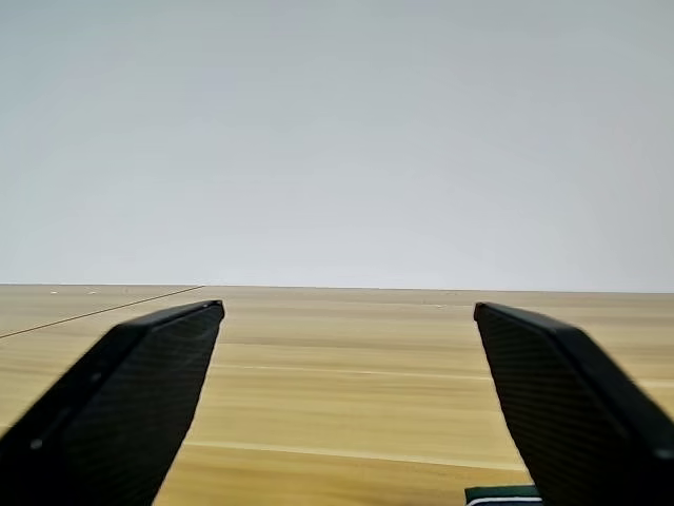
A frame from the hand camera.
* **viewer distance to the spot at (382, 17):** 52.3 cm
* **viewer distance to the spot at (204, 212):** 61.9 cm
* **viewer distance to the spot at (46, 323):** 44.0 cm
